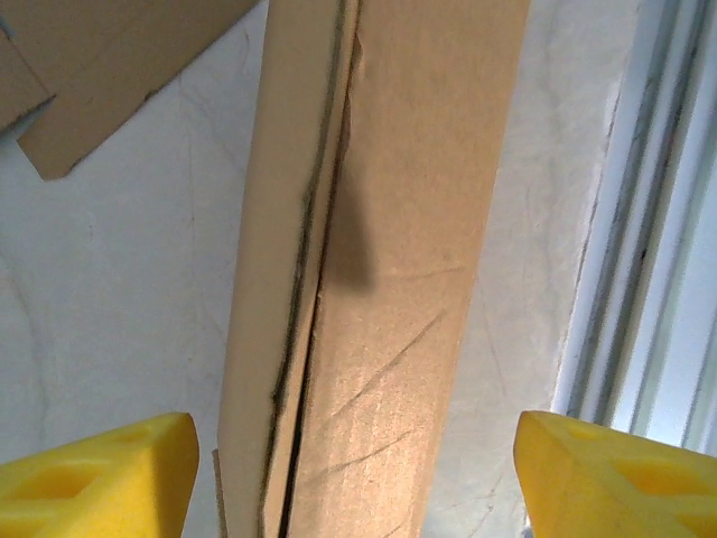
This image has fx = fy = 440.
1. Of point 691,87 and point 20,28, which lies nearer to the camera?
point 691,87
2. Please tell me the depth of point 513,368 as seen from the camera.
27.4 cm
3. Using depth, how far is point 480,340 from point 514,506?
10.9 cm
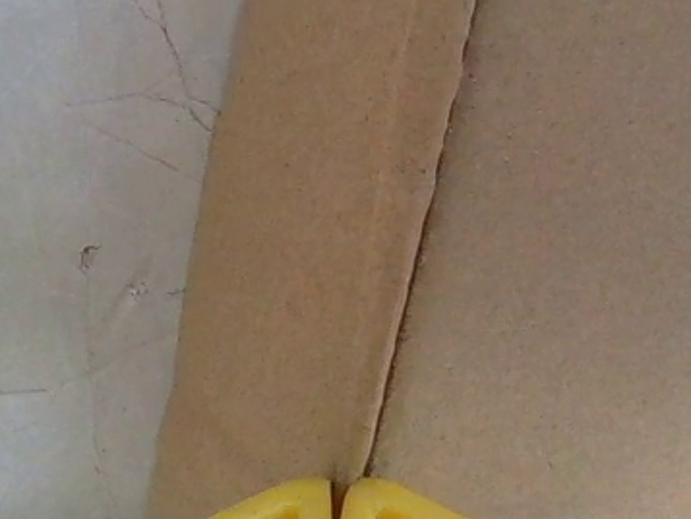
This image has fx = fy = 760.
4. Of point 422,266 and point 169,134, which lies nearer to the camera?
point 422,266
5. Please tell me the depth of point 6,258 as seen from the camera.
10.8 cm
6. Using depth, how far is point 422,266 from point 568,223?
2.2 cm
